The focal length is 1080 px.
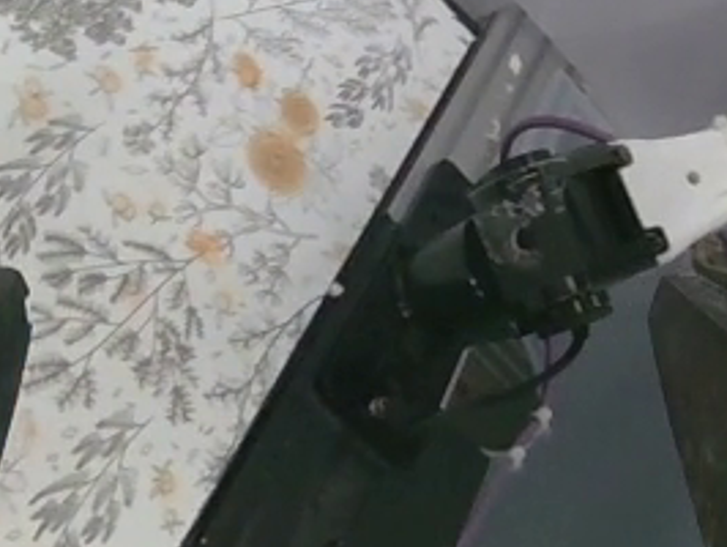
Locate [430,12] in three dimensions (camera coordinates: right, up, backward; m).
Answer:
(0.047, 0.182, -0.734)

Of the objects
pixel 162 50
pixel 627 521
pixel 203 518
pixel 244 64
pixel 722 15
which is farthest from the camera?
pixel 722 15

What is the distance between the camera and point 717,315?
128mm

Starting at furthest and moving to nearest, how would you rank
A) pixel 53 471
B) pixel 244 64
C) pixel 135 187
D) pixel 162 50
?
pixel 244 64 → pixel 162 50 → pixel 135 187 → pixel 53 471

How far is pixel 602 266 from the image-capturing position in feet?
1.679

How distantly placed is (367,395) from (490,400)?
9.5 cm

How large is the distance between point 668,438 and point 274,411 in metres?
0.327

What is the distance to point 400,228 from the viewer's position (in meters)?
0.626

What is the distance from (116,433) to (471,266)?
0.199 metres

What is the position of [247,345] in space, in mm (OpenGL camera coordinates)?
(-57, -35, -532)

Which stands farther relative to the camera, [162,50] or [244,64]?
[244,64]

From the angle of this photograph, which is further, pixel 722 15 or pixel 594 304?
pixel 722 15

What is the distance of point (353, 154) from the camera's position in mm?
630

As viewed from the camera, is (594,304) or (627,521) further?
(627,521)

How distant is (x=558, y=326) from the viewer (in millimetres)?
524

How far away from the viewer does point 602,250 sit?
513mm

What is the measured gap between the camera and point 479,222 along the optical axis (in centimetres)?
52.8

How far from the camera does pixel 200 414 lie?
50.0 centimetres

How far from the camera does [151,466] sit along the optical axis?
0.475 m

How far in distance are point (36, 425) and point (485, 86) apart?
418 mm

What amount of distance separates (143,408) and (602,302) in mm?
222

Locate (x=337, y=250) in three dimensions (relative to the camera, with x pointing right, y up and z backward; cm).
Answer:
(-1.4, 1.4, -59.4)

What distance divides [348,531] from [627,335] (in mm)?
298
